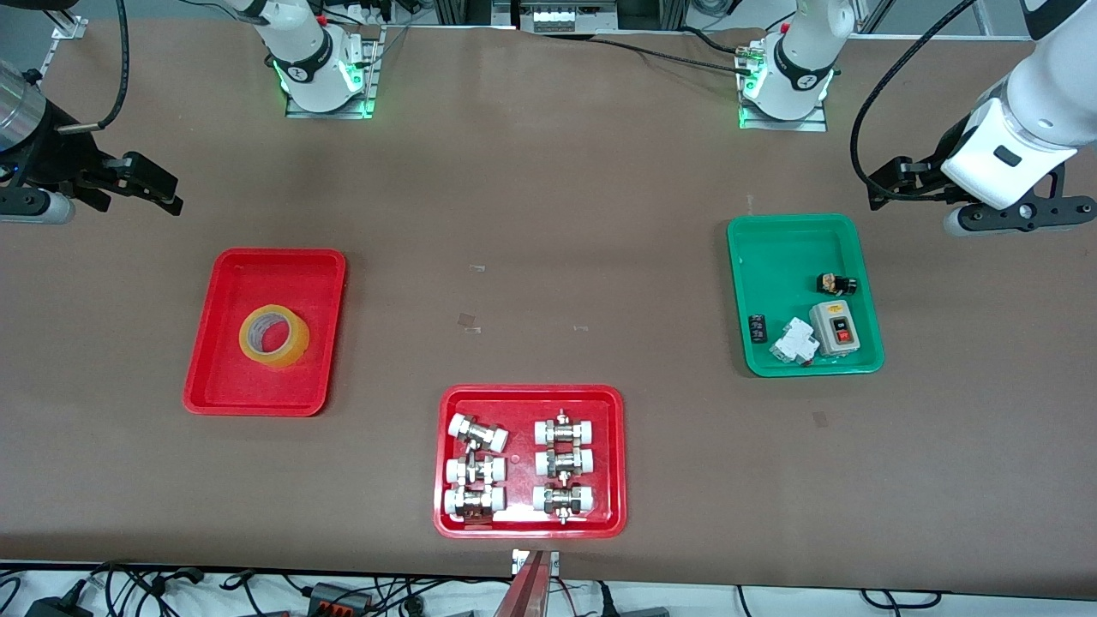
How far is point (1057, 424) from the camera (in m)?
1.04
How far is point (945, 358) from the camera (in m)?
1.08
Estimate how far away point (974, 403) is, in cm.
105.8
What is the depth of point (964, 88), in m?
1.29
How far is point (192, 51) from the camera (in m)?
1.32
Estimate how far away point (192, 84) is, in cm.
129.1
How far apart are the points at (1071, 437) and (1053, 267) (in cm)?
34.8
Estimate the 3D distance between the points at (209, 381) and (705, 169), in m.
1.10
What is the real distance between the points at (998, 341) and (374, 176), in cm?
131.8
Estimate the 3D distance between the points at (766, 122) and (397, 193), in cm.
83.9
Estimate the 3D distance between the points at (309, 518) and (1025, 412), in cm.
133.0
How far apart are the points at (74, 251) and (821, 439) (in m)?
1.54
